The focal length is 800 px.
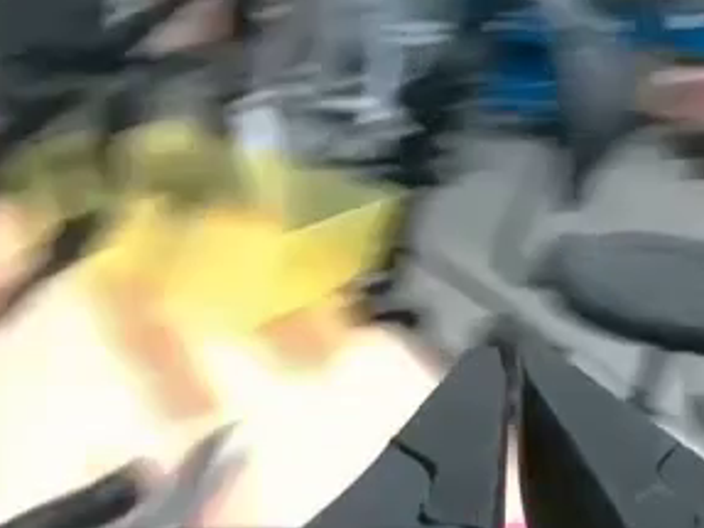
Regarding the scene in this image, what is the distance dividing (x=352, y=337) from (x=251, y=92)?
323 millimetres

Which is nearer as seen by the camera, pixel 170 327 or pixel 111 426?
pixel 111 426

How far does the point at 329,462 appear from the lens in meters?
0.423

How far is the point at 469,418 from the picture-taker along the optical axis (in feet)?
0.262

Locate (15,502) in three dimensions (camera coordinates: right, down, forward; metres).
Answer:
(-0.147, 0.105, 0.370)

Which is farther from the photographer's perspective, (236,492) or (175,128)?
(175,128)

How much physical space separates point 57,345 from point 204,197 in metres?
0.294

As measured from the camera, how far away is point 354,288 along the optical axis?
637 millimetres

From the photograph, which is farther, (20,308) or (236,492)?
(20,308)

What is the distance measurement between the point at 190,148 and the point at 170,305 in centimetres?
24.3

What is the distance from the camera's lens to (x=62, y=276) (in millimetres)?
591

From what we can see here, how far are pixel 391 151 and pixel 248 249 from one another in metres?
0.439

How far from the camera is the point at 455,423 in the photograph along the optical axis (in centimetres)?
7.9

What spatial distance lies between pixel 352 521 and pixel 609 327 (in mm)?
998

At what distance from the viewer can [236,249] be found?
0.546m

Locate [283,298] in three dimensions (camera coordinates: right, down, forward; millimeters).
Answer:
(-46, 24, 565)

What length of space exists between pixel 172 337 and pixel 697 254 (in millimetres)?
968

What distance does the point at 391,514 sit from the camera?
0.203ft

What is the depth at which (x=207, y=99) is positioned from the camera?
0.779m

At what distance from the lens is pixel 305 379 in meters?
0.498

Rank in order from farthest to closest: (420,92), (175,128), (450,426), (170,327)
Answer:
(420,92), (175,128), (170,327), (450,426)

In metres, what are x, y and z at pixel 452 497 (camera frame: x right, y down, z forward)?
(0.008, 0.019, 0.064)

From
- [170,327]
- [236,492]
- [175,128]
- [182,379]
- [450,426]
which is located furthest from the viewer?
[175,128]
